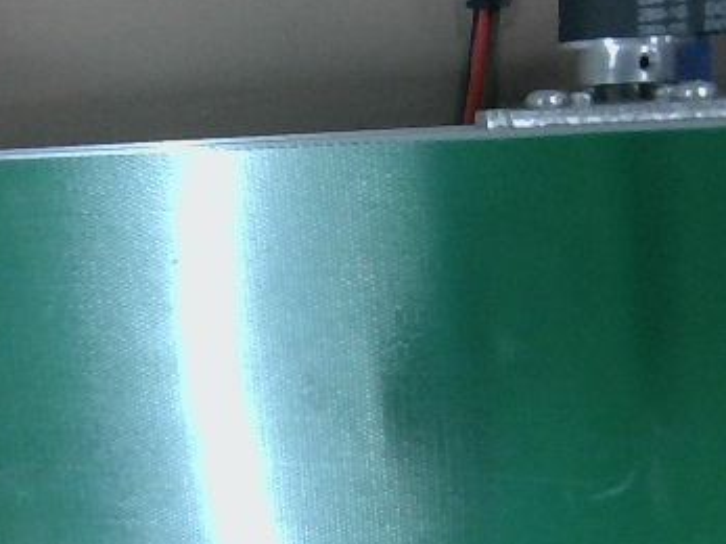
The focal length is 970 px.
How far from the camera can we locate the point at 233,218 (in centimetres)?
18.8

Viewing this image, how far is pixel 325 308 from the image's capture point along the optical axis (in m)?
0.186

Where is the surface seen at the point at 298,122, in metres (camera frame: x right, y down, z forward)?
(-0.017, -0.038, 0.250)

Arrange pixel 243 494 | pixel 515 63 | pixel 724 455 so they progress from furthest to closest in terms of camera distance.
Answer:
1. pixel 515 63
2. pixel 243 494
3. pixel 724 455

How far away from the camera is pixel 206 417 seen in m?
0.197

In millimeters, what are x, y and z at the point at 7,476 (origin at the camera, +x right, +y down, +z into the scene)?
(-79, 46, 211)

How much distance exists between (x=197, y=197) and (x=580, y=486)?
91 mm

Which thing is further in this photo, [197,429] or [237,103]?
[237,103]

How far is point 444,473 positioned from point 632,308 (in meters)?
0.047

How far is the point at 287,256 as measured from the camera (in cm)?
18.6

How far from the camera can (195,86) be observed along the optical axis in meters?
0.255

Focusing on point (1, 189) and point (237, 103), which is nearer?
point (1, 189)

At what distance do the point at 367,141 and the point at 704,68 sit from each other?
0.294ft

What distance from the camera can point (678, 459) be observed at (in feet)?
0.569

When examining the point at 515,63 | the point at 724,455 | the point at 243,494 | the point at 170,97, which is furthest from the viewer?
the point at 170,97

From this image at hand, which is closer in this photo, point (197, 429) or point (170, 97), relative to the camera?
point (197, 429)

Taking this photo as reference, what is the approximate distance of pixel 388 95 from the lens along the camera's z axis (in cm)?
24.3

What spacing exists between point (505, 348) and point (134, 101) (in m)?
0.134

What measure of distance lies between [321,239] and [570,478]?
6.4 cm

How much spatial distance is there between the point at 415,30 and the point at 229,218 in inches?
3.15

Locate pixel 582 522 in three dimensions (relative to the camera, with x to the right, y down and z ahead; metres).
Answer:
(0.041, 0.047, 0.180)

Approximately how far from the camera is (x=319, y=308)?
186mm

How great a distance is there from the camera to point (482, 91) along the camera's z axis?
23.3 centimetres
